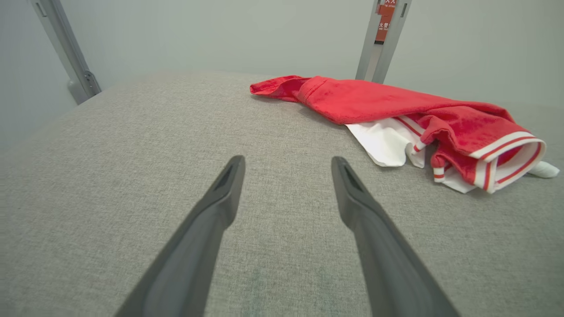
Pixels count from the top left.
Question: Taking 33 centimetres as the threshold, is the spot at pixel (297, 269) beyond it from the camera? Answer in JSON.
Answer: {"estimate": false}

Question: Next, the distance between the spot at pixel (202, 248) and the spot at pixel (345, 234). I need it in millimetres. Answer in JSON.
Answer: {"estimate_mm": 139}

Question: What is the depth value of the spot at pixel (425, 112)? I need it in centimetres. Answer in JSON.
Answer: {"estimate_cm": 25}

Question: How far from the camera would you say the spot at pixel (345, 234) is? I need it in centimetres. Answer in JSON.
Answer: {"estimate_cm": 18}

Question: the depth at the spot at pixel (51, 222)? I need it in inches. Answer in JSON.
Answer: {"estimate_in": 7}

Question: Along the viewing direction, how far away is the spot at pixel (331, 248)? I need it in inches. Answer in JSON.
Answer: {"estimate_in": 7}

